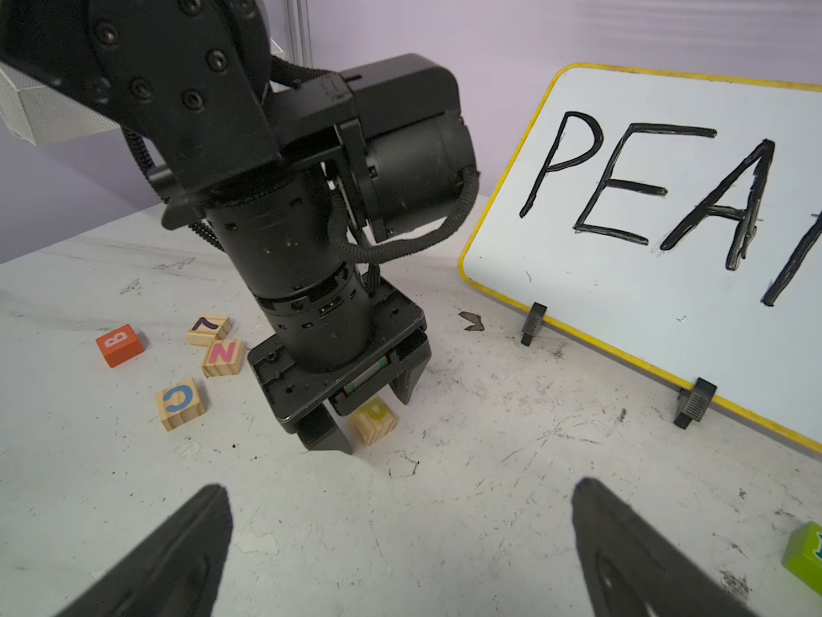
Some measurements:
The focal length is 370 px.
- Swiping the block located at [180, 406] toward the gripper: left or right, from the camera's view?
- Right.
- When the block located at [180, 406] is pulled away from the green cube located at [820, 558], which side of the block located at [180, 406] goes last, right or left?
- Right.
